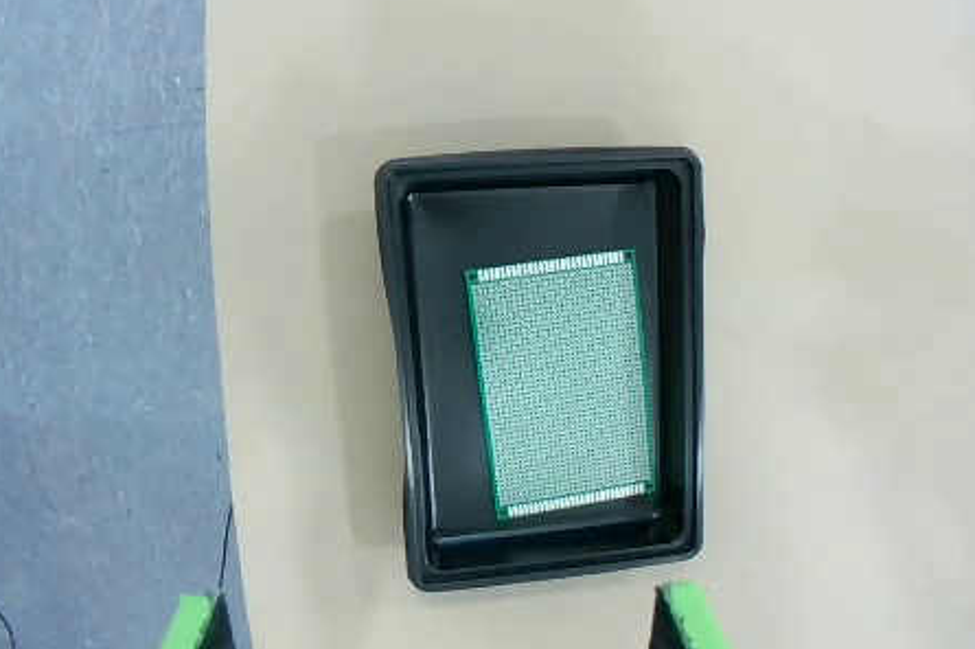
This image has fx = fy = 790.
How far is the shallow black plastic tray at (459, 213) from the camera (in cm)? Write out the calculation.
Actual size ≈ 18.8 cm
Opposite edges: (536, 152), (561, 574)
Apparent size = √((561 - 536)² + (574 - 152)²) = 423 px
Distance = focal length × actual size / apparent size = 790 × 18.8 / 423 = 35.1 cm
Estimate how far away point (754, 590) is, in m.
0.397
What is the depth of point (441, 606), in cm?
37.8
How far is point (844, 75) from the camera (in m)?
0.353
